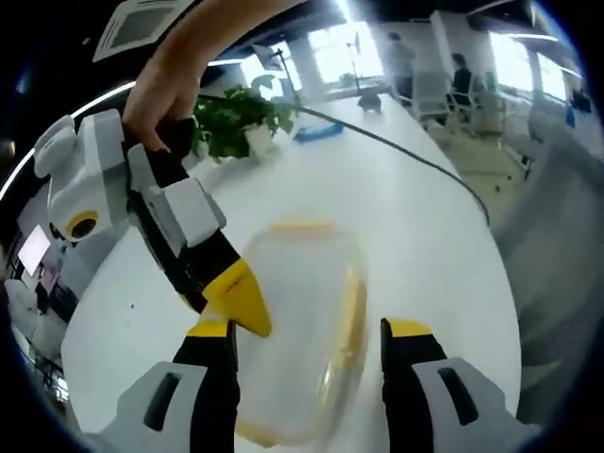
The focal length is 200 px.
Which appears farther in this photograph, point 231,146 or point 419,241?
point 231,146

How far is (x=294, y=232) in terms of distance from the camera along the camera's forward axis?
0.29m

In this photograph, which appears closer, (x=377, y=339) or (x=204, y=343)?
(x=204, y=343)

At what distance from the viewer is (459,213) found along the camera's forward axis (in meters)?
0.22

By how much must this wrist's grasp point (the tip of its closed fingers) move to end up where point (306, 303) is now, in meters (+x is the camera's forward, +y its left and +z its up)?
(0.077, -0.001, -0.030)

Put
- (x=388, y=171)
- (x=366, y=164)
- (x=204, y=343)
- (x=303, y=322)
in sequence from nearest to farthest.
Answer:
1. (x=204, y=343)
2. (x=303, y=322)
3. (x=388, y=171)
4. (x=366, y=164)

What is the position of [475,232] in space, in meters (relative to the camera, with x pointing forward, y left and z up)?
(0.190, -0.215, -0.007)

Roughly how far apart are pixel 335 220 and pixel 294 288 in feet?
0.39

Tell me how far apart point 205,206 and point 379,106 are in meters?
0.98

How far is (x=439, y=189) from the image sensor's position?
0.27 meters

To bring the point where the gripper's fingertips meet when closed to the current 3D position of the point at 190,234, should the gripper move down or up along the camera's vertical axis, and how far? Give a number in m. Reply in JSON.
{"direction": "up", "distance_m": 0.047}

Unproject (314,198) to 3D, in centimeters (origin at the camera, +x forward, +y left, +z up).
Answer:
(34.9, -1.3, 5.0)

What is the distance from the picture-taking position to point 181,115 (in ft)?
0.36

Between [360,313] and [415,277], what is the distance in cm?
6.9

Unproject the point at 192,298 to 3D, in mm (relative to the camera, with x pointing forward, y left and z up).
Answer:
(137, 95, -59)

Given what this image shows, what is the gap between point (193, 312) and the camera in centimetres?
22.6

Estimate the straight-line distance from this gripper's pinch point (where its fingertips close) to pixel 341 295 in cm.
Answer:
8.4

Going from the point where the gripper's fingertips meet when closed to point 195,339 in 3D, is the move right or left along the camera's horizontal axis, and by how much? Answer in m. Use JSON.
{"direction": "left", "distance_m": 0.052}

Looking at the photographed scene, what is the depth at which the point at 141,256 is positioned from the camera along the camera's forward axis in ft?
1.33

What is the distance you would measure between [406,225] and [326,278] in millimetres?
126

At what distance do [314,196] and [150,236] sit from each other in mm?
280

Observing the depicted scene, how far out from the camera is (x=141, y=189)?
0.08m

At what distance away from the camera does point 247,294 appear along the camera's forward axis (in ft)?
0.31

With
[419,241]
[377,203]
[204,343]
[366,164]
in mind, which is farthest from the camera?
[366,164]

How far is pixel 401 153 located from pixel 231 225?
39.6 cm

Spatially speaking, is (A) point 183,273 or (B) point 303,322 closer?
(A) point 183,273

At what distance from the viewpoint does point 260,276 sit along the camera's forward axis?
0.814 ft
